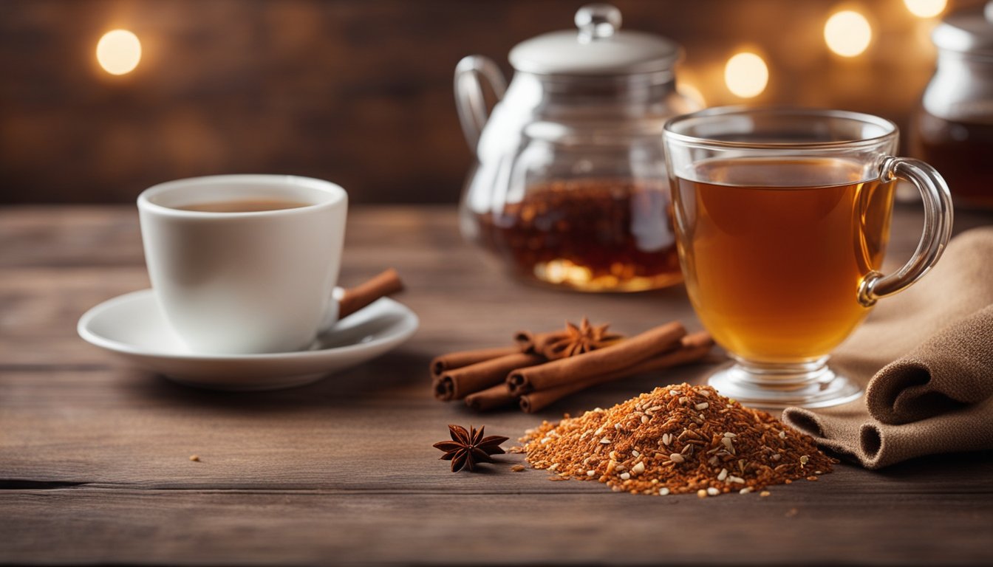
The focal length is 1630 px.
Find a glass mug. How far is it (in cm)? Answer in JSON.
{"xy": [793, 238], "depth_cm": 59.7}
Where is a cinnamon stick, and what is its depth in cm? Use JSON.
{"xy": [652, 363], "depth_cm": 64.6}
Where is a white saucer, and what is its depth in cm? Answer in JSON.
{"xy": [240, 373], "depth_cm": 61.3}
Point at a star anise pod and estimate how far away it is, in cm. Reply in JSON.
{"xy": [470, 447], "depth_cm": 56.0}
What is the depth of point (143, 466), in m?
0.563
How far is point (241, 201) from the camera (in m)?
0.669
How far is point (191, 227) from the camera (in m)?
0.612
